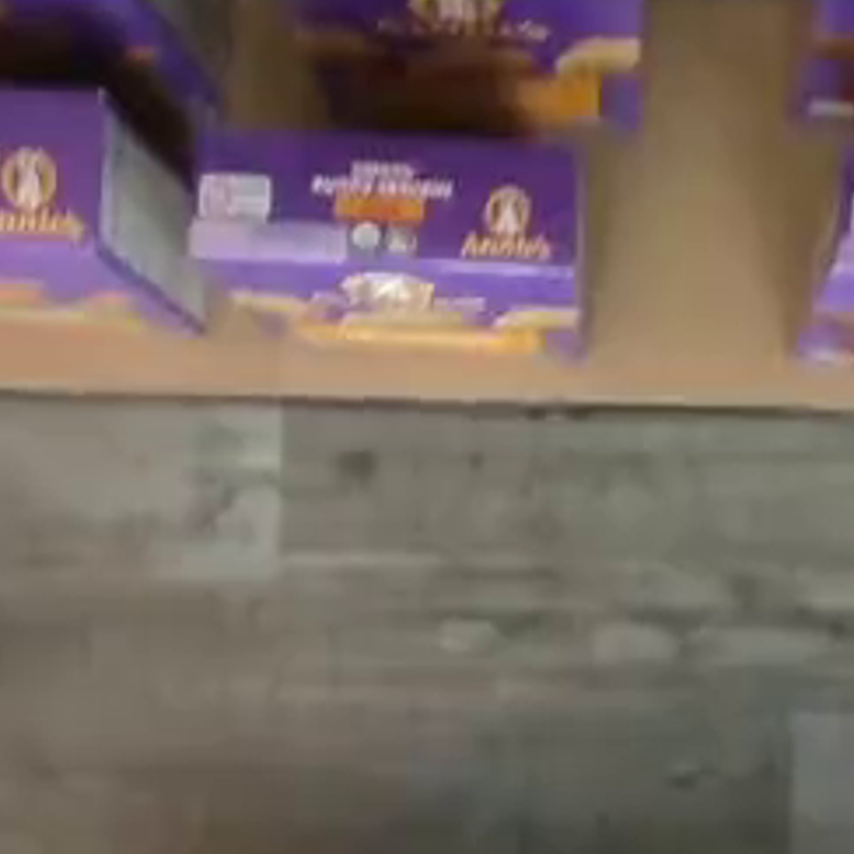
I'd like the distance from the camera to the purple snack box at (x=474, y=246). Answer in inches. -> 29.2 in.
